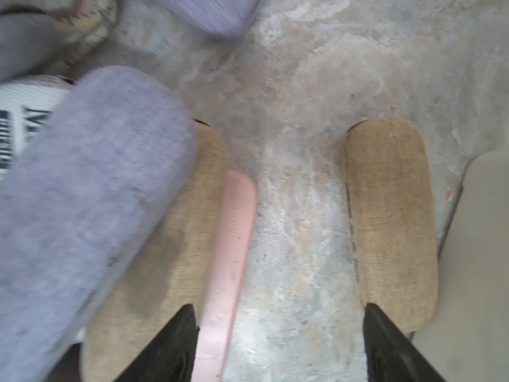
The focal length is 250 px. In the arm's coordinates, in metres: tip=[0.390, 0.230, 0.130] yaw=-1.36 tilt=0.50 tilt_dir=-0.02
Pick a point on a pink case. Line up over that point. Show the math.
Pink case: pixel (229, 260)
Going straight down, the gripper lands at: (260, 240)
Offset right in the image ≈ -0.024 m
Offset up in the image ≈ -0.006 m
Image right, in the arm's axes = (cos(yaw), sin(yaw)) = (cos(-1.36), sin(-1.36)) = (0.209, -0.978)
Image up, in the arm's axes = (-sin(yaw), cos(yaw)) = (0.978, 0.209)
Move = offset right * image right + offset up * image up = -0.024 * (0.209, -0.978) + (-0.006) * (0.978, 0.209) = (-0.011, 0.022) m
New position = tip + move = (0.390, 0.230) + (-0.011, 0.022) = (0.379, 0.252) m
Distance to move = sqrt((-0.011)^2 + 0.022^2) = 0.025 m
Lined up already (within 0.02 m)? 0.025 >= 0.02, so no
